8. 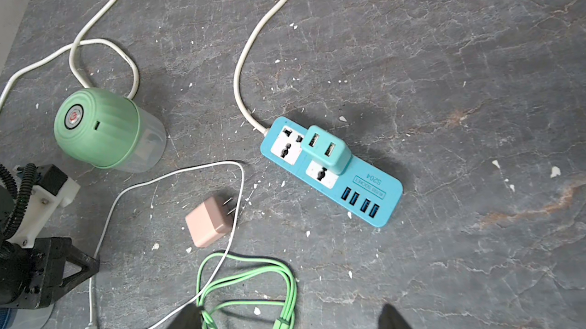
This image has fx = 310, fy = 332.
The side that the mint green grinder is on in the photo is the left.
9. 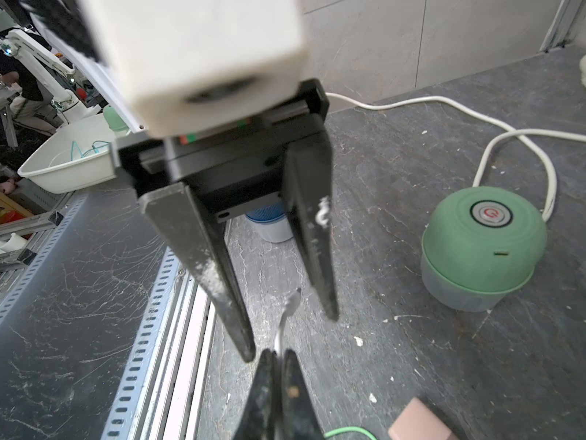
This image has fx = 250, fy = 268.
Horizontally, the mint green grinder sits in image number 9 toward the right.
